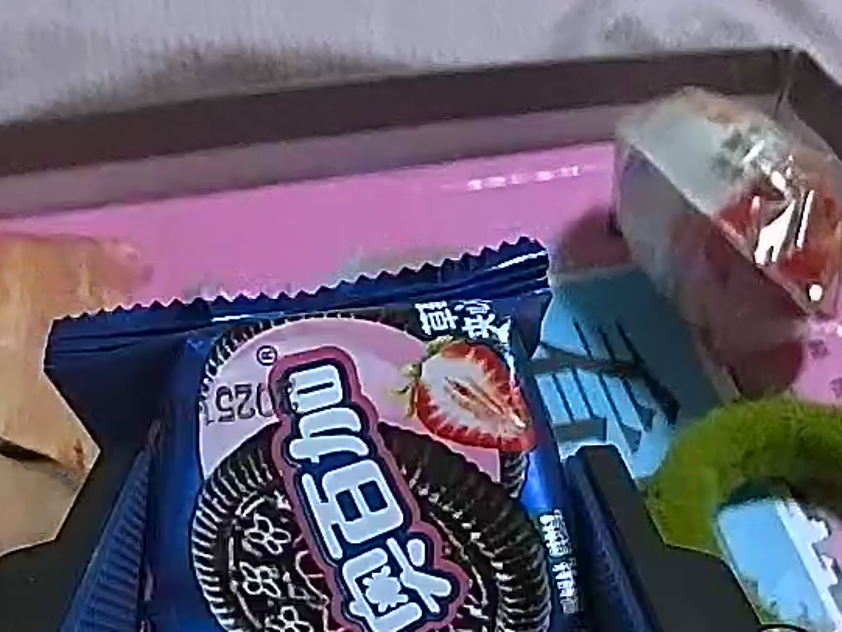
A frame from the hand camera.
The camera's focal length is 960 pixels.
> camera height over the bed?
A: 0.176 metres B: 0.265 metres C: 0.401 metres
A
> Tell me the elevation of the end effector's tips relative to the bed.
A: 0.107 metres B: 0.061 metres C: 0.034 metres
B
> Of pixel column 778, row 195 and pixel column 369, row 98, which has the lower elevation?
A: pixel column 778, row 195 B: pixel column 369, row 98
B
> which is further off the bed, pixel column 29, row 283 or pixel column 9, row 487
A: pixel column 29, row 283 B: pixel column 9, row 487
B
